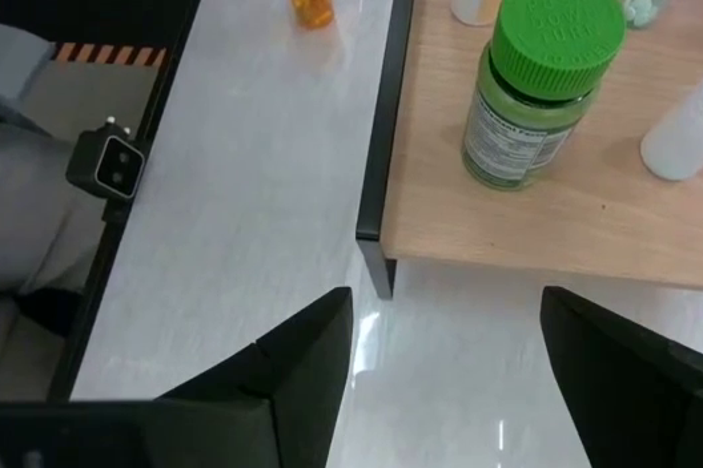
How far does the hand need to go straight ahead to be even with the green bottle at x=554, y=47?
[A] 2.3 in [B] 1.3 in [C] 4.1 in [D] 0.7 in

[A]

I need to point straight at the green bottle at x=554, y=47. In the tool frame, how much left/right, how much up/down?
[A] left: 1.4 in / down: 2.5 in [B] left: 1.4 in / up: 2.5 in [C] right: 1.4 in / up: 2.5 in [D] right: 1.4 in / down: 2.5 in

[C]

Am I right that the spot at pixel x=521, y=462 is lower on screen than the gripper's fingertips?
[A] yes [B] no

[A]

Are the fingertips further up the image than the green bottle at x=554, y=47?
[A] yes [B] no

[B]

